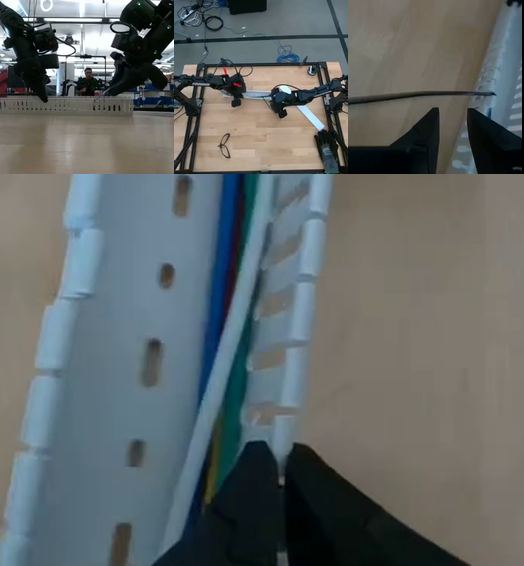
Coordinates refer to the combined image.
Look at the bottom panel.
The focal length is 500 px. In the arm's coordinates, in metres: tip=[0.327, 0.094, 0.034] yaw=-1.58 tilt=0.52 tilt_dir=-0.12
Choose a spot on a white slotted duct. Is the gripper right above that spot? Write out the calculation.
White slotted duct: at (146, 327)
Spot straight below the gripper: (268, 465)
Gap right in the image ≈ -0.034 m
Gap up in the image ≈ 0.038 m
Image right, in the arm's axes = (cos(yaw), sin(yaw)) = (cos(-1.58), sin(-1.58)) = (-0.009, -1.000)
Image up, in the arm's axes = (-sin(yaw), cos(yaw)) = (1.000, -0.009)
Move = gap right · image right + gap up · image up = -0.034 · (-0.009, -1.000) + 0.038 · (1.000, -0.009) = (0.038, 0.034) m
Goal = tip + move = (0.327, 0.094) + (0.038, 0.034) = (0.365, 0.128) m
Length of the move = √(0.038² + 0.034²) = 0.051 m
Lined up (within 0.02 m)? 0.051 ≥ 0.02, so no
